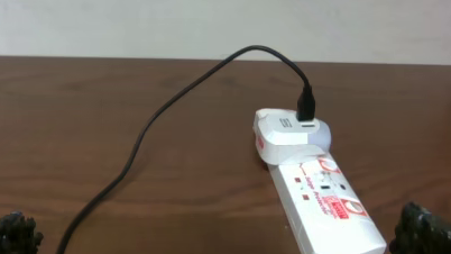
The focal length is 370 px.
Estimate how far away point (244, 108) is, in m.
0.489
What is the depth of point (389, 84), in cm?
58.1
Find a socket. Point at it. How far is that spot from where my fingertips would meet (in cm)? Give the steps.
Where the fingertips would meet: pixel (203, 244), depth ≈ 9.5 cm
Socket: pixel (325, 209), depth ≈ 30.2 cm
Ahead = object depth - fingertip depth = 30.2 - 9.5 = 20.7 cm
Right of the fingertips ≈ 10.1 cm
Down from the fingertips ≈ 4.7 cm
Total distance = sqrt(ahead^2 + right^2 + down^2) = sqrt(20.7^2 + 10.1^2 + 4.7^2) = 23.5 cm
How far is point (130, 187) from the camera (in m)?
0.350
